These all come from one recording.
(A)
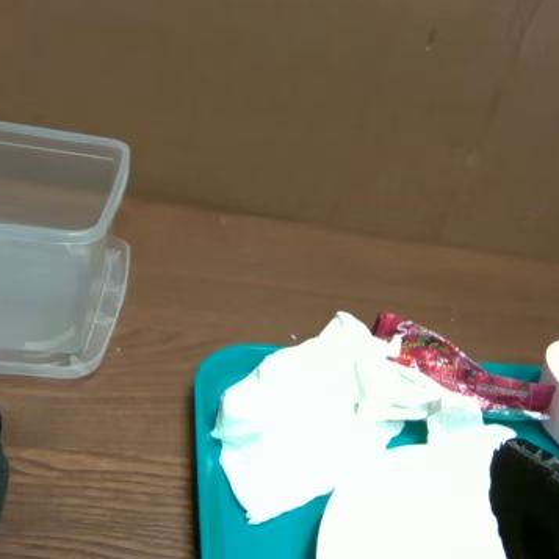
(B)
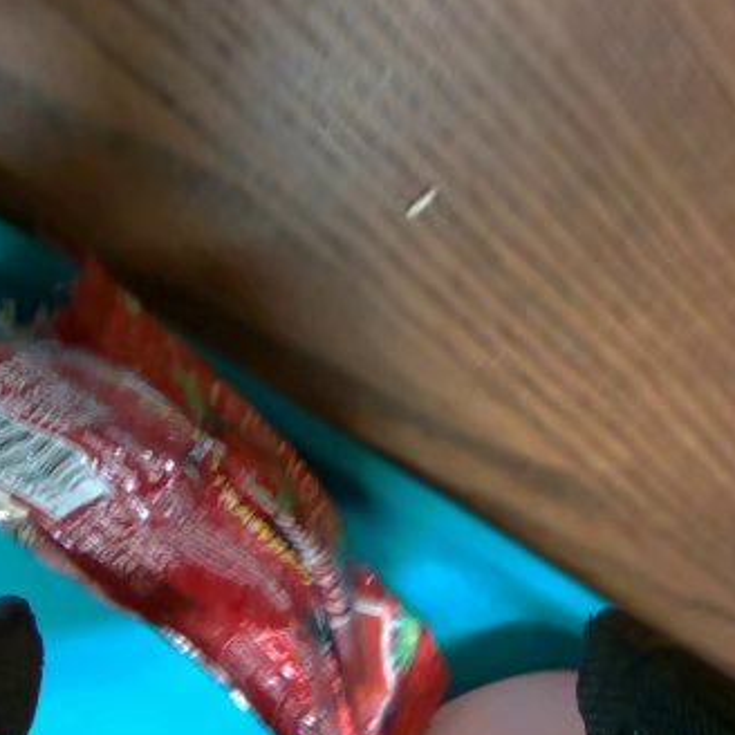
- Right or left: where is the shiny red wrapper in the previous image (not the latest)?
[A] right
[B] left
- A
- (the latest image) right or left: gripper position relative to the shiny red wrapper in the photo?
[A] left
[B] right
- B
